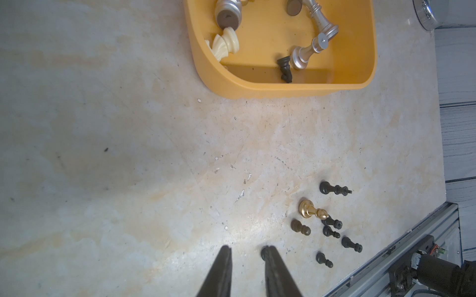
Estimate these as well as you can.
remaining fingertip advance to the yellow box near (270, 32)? 20.8 centimeters
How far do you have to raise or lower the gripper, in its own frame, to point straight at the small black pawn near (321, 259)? 16.2 centimeters down
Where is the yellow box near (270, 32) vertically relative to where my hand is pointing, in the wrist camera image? 12.5 centimeters up
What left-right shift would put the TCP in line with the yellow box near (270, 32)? 3.8 centimeters right
